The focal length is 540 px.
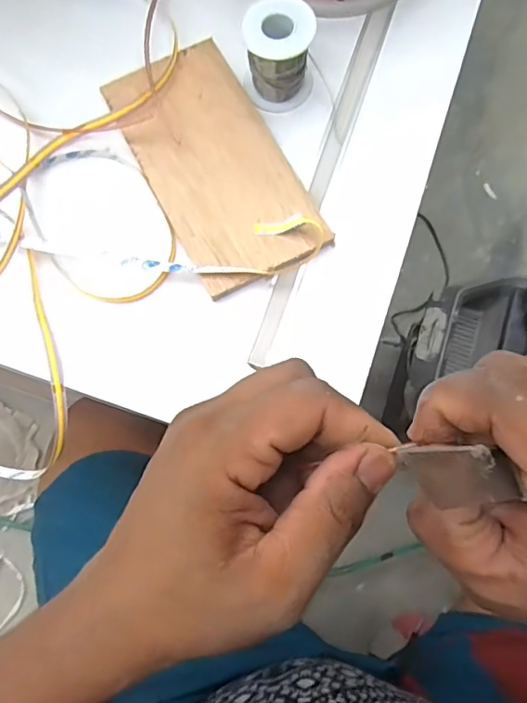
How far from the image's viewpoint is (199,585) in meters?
0.176

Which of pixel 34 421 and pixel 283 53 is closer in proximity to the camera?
pixel 283 53

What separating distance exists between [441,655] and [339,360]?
291mm

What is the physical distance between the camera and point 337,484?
18.9 cm

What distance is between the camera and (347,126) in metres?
0.399

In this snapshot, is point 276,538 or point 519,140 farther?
point 519,140

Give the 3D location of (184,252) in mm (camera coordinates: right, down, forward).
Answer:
(-55, -69, 376)

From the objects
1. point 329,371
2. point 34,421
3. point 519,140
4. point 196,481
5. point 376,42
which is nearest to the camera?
point 196,481

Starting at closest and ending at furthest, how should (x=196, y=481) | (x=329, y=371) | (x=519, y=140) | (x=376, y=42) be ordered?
(x=196, y=481) < (x=329, y=371) < (x=376, y=42) < (x=519, y=140)

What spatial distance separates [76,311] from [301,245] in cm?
15.9

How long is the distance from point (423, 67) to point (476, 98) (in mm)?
585

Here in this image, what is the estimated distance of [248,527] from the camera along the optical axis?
7.32 inches

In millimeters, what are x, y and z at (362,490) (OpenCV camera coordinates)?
(36, 50, 194)

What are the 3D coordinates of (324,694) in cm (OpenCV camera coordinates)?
(3.7, 21.1, 33.1)

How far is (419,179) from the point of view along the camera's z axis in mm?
385

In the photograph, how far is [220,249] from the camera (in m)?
0.368

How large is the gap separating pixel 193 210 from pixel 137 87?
0.114 meters

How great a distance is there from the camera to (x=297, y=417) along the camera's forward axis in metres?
0.187

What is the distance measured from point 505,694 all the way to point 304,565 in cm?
36.0

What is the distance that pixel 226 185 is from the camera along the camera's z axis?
1.228 ft

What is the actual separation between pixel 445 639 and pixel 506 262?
1.889 ft

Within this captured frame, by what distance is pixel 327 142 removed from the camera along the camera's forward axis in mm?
398

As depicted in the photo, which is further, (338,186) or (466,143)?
(466,143)
